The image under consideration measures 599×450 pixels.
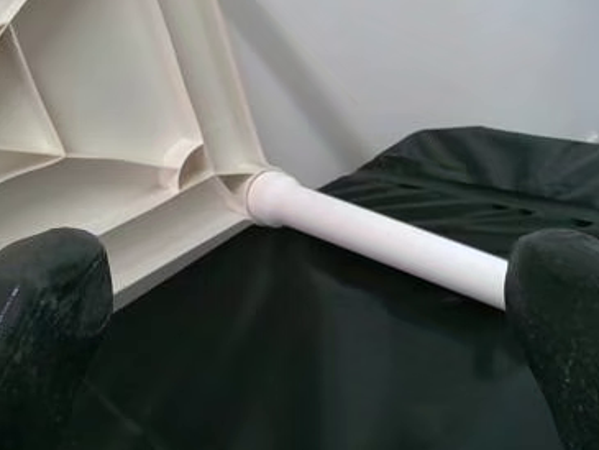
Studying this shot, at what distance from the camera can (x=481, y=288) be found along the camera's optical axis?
399 mm

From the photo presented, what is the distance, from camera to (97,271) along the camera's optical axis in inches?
3.68

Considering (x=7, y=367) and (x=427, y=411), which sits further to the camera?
(x=427, y=411)

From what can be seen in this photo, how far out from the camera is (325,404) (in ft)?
1.22

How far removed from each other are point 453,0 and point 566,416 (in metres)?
0.77

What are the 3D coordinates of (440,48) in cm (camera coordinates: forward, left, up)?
(78.7, -16.6, 20.9)

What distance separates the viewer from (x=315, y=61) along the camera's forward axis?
0.68m

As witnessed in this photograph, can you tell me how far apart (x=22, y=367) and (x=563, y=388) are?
6.5cm

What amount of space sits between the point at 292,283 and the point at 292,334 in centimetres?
5.8

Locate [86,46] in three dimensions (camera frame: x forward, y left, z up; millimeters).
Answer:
(460, 151, 126)

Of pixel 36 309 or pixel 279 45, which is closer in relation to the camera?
pixel 36 309

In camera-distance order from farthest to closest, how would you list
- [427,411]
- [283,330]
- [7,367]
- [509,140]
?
[509,140], [283,330], [427,411], [7,367]

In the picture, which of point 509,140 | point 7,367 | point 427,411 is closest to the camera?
point 7,367

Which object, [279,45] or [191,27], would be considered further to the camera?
[279,45]

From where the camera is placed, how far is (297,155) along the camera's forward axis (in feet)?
2.23

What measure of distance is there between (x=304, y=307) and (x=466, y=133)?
304 millimetres

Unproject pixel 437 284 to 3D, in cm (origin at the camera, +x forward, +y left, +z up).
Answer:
(44.6, -8.9, -3.8)

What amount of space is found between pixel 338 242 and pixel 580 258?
1.319 feet

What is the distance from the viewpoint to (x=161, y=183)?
508 mm

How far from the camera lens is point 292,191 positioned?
1.755 feet

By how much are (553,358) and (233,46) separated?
1.808 feet

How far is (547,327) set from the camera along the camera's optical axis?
91 millimetres

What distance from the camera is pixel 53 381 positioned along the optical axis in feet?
0.25
